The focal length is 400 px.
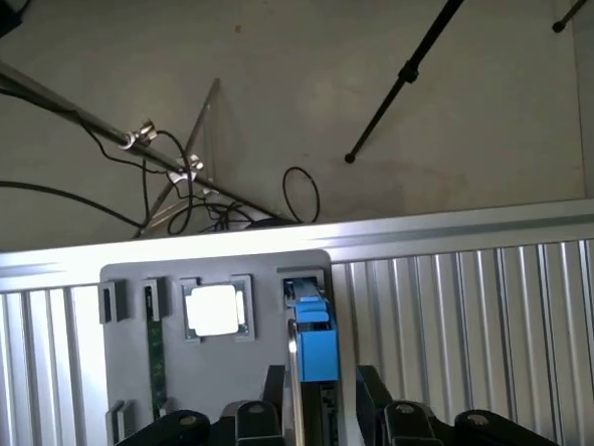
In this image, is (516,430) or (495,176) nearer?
(516,430)

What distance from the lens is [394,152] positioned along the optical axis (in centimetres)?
119.9

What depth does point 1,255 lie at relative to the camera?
13.95 inches

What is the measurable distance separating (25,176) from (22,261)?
1.017 m

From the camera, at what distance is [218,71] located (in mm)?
1195

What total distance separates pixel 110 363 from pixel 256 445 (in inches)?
12.67

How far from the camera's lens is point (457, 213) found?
0.367 m

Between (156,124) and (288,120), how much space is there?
40.0 centimetres

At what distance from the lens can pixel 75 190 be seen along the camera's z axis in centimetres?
117.7

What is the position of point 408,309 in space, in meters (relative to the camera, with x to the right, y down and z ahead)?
(0.103, 0.080, 0.365)

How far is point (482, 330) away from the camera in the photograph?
1.199 feet

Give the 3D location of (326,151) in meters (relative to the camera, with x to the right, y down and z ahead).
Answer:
(0.087, -0.216, 1.194)

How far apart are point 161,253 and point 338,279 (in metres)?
0.163

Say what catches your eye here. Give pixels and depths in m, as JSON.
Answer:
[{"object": "small processor chip", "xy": [213, 310], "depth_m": 0.340}]

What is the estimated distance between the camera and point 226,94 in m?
1.192

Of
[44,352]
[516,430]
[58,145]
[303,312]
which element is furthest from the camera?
[58,145]

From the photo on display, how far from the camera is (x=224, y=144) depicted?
1.185m

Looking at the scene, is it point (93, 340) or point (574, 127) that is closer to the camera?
point (93, 340)
